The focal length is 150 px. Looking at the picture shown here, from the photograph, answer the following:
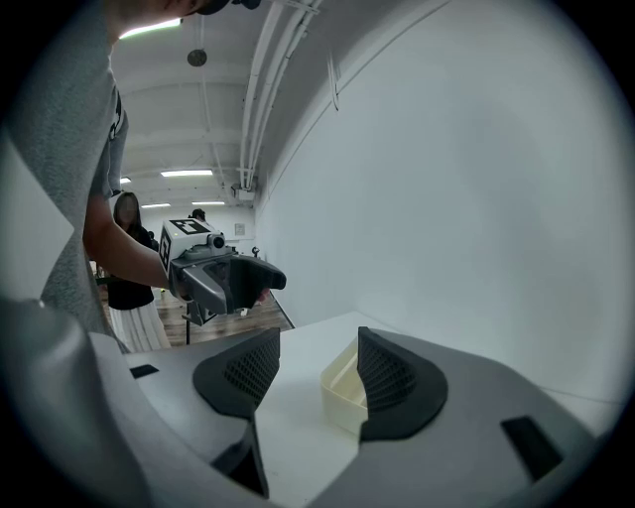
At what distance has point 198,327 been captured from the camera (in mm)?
1743

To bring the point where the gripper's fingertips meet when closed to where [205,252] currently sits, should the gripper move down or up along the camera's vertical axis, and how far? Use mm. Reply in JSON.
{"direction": "up", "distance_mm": 56}

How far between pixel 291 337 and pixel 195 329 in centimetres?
219.2

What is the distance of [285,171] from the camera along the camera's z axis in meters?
1.82

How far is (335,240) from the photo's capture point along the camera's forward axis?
89.8cm

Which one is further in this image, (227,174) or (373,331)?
(227,174)

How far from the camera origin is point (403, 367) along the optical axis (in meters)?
0.05

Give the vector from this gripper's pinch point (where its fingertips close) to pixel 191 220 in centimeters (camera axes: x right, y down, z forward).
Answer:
(-20.4, -11.0, 9.8)

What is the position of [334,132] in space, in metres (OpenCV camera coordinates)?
(0.106, -0.790, 0.812)

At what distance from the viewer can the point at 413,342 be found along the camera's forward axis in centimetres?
6.4

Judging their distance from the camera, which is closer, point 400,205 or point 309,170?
point 400,205

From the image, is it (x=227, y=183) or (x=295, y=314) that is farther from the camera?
(x=227, y=183)

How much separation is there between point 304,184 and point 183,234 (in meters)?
1.28

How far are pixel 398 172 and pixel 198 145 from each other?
428.8 centimetres

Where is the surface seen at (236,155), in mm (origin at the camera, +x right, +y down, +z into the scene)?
(-2075, -2527, 3138)

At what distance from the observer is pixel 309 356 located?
41.6cm

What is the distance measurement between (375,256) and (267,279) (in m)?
0.53

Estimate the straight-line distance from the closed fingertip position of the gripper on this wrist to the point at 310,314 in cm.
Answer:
130.7

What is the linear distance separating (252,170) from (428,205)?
329.0 centimetres

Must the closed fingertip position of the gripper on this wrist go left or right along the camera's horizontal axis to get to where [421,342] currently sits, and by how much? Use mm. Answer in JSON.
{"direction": "right", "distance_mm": 60}

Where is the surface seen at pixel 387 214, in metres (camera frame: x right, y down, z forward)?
(0.275, -0.159, 0.559)

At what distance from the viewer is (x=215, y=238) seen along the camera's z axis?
0.673 feet

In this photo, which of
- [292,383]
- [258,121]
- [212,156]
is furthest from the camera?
[212,156]

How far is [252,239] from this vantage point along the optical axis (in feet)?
16.42

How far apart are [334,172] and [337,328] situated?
2.820 feet

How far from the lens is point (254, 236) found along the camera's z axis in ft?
16.50

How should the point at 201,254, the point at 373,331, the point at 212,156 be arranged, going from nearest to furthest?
the point at 373,331 → the point at 201,254 → the point at 212,156
